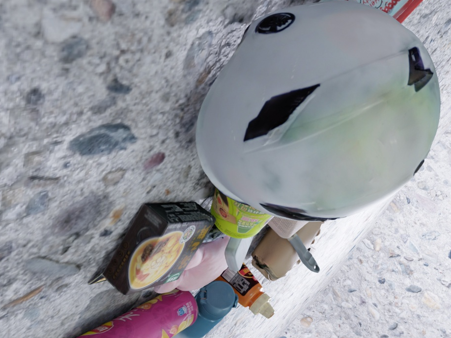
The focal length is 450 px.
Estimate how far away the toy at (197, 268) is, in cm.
69.3
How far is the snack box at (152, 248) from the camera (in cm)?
56.1
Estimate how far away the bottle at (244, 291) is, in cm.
80.2
